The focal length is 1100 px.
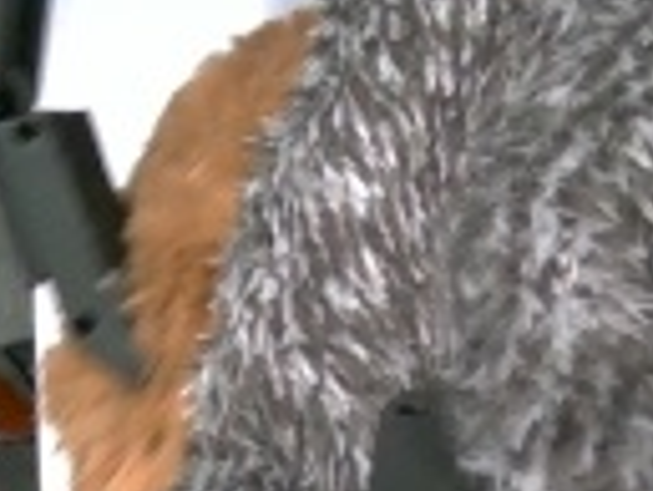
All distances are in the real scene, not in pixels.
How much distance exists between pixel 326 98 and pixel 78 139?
57 millimetres

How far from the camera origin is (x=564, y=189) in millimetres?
92

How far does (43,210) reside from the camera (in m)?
0.170

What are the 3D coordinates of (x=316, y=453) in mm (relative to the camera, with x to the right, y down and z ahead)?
(-1, 20, 105)

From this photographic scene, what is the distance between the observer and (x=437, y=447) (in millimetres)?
87

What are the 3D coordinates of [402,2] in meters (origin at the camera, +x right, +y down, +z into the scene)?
(0.009, -0.028, 0.132)

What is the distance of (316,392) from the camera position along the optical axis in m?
0.107

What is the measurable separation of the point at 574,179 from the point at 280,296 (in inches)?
1.43

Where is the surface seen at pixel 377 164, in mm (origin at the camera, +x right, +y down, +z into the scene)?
(6, -8, 118)

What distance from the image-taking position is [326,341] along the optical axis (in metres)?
0.109

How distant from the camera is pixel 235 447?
11.0 cm

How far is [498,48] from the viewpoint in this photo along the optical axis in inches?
4.61

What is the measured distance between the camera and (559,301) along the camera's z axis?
0.278 feet

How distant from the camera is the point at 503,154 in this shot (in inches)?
3.87
